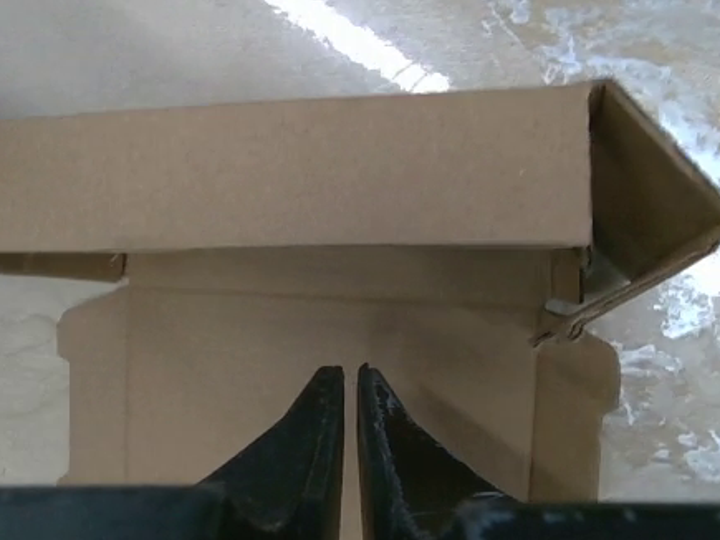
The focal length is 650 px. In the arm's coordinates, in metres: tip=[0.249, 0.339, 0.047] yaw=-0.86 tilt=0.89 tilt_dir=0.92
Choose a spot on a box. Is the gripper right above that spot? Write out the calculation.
Box: at (442, 241)
Spot straight below the gripper: (380, 364)
Offset right in the picture ~ 0.028 m
Offset up in the picture ~ 0.027 m
Picture right, in the arm's axes = (cos(yaw), sin(yaw)) = (cos(-0.86), sin(-0.86)) = (0.652, -0.758)
Picture up, in the arm's axes = (-sin(yaw), cos(yaw)) = (0.758, 0.652)
Move = offset right * picture right + offset up * picture up = 0.028 * (0.652, -0.758) + 0.027 * (0.758, 0.652) = (0.039, -0.004) m
New position = tip + move = (0.249, 0.339) + (0.039, -0.004) = (0.288, 0.335) m
Distance to move = sqrt(0.039**2 + (-0.004)**2) = 0.039 m
Lined up (within 0.02 m)? 0.039 >= 0.02, so no
